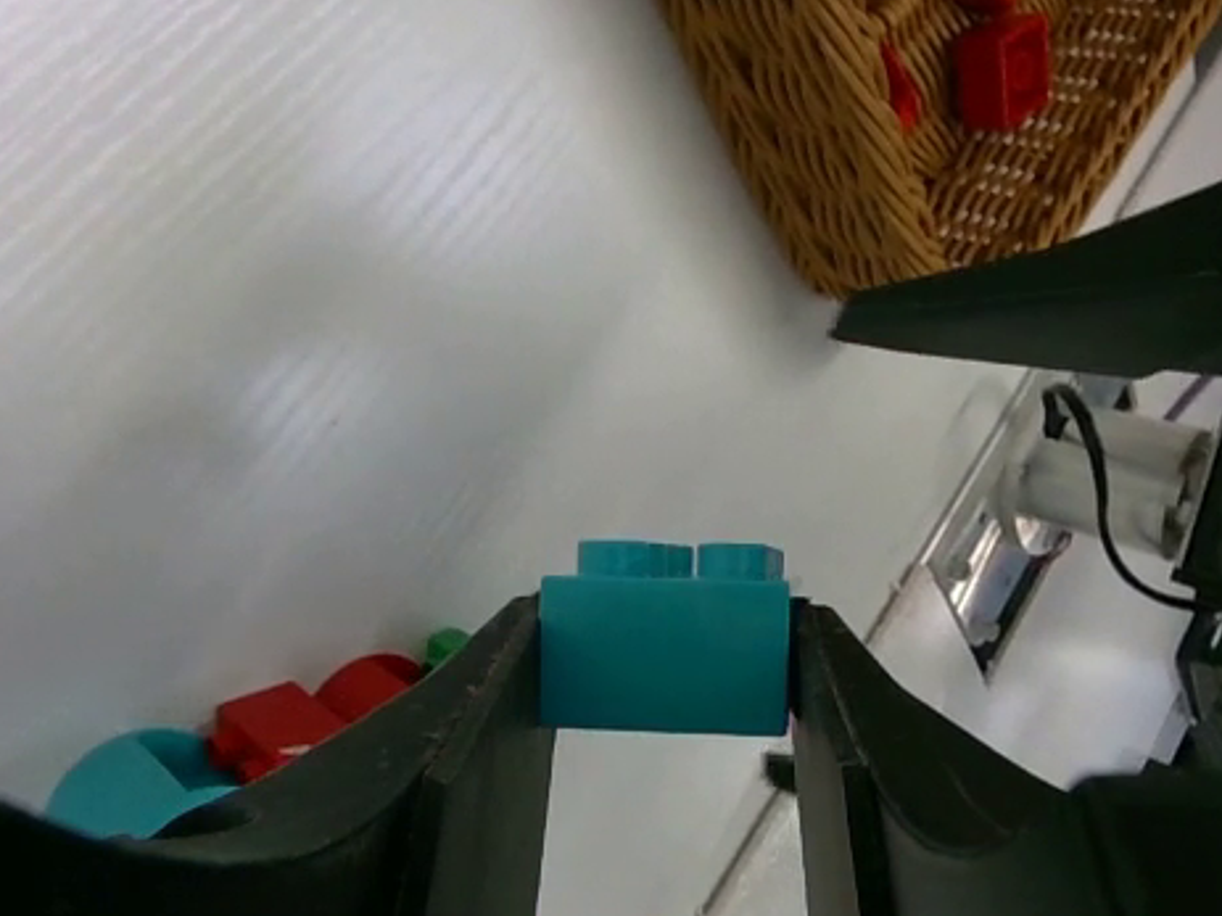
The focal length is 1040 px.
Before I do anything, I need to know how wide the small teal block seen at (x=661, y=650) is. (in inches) 1.2 inches
